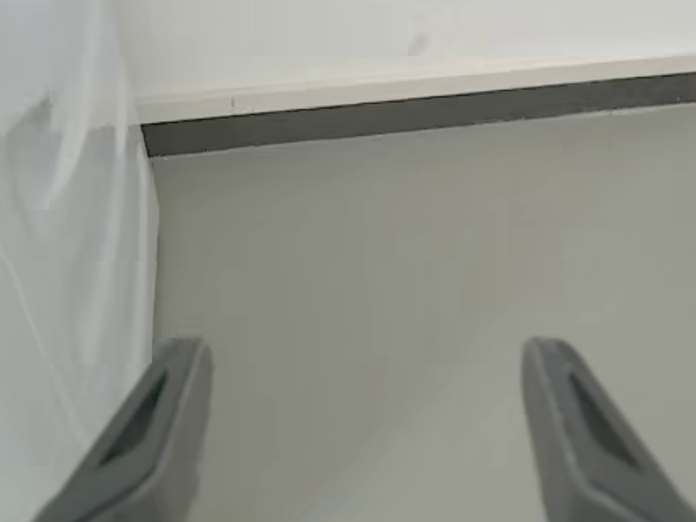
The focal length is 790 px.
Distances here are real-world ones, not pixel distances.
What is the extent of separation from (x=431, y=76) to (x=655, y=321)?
378mm

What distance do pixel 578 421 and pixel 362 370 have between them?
0.588m

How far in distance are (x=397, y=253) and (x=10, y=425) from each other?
50.8 cm

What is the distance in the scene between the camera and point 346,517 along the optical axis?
22.37 inches

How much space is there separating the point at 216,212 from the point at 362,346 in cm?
26.0

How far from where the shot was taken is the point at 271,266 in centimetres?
78.8

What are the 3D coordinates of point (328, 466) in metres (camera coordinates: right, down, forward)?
(-0.015, 0.160, 0.605)

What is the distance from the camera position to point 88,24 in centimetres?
61.0

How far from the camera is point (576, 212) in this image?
830 millimetres

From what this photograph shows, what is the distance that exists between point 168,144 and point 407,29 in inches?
12.01

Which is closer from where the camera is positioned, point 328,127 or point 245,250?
point 245,250

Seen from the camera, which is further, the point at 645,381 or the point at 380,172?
the point at 380,172

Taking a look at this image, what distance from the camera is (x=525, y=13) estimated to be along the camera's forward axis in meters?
0.879

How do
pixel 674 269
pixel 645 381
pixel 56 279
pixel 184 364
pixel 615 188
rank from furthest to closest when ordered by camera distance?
pixel 615 188
pixel 674 269
pixel 645 381
pixel 56 279
pixel 184 364

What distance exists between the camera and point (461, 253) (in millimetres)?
787

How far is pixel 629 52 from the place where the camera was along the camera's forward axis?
36.24 inches

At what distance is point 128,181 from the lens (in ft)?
2.348

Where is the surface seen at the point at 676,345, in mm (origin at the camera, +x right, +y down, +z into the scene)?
(286, 73, 681)

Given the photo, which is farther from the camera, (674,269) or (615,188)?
(615,188)

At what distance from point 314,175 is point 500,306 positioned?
289mm

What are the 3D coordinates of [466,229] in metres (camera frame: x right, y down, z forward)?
(0.122, -0.032, 0.815)

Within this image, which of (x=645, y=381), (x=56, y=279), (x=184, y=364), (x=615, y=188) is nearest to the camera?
(x=184, y=364)

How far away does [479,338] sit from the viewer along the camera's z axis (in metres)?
0.699
